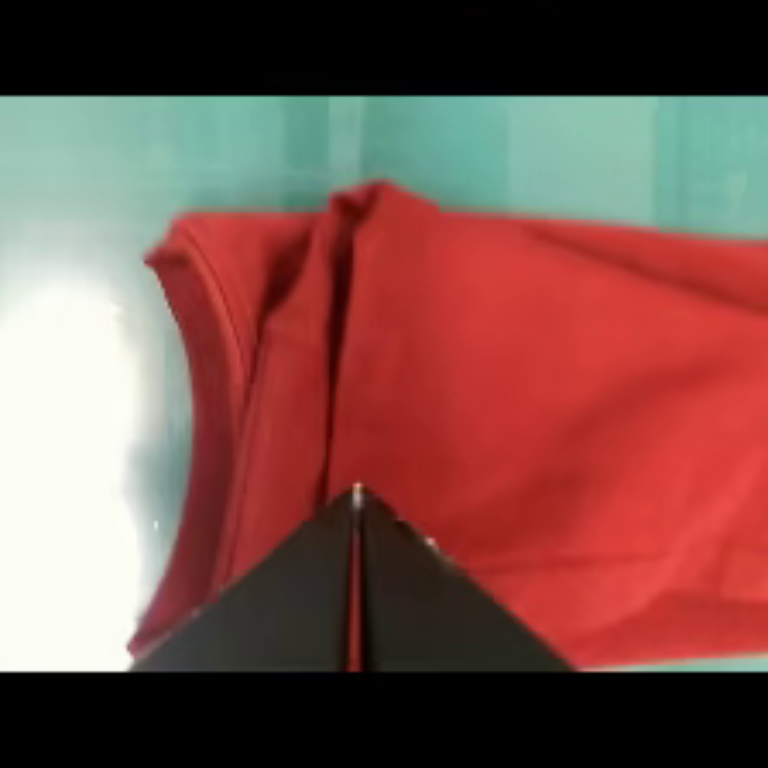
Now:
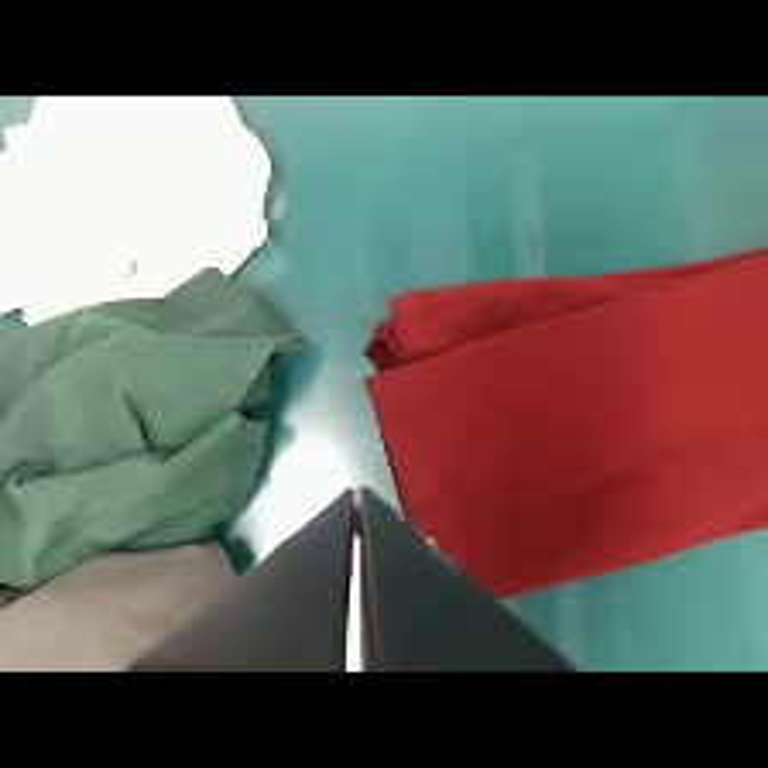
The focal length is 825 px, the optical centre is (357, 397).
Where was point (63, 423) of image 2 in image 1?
out of view
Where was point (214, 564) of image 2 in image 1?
out of view
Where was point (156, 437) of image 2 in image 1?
out of view
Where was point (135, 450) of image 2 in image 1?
out of view
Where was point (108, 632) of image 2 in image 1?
out of view
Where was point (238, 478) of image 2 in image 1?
out of view
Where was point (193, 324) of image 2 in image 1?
out of view
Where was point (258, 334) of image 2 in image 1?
out of view
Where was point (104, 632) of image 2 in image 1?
out of view
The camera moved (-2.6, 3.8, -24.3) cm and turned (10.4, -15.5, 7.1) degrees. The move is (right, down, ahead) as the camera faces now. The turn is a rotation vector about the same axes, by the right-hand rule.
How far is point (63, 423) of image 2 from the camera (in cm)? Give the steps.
Match in image 1: out of view, so can't triangulate
Estimated depth ≈ 44.7 cm
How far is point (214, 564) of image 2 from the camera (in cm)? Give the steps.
Match in image 1: out of view, so can't triangulate
Estimated depth ≈ 47.2 cm
